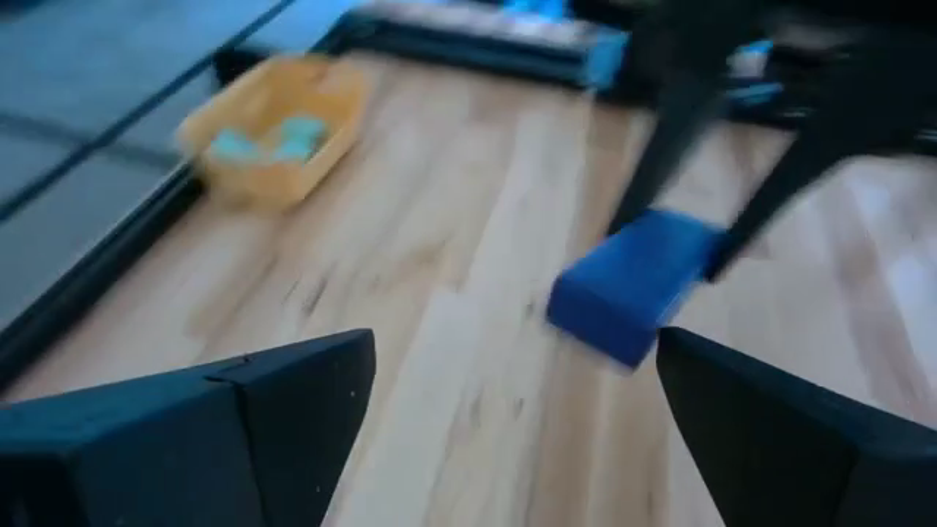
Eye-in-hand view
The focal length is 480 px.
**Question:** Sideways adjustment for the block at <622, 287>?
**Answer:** right 0.027 metres

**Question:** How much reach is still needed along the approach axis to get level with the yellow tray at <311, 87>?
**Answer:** about 0.403 metres

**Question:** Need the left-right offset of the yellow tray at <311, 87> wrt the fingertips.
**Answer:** left 0.172 metres

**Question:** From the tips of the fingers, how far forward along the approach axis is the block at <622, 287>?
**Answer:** about 0.012 metres

